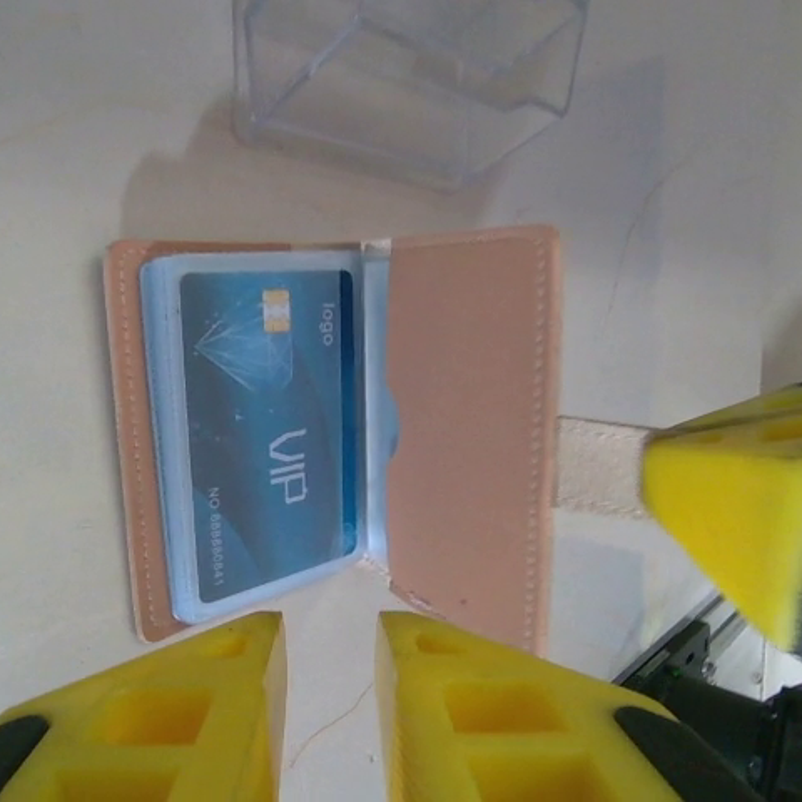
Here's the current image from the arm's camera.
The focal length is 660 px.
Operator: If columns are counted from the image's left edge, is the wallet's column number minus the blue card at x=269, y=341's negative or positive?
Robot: positive
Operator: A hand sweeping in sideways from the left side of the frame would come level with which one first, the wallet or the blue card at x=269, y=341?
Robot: the blue card
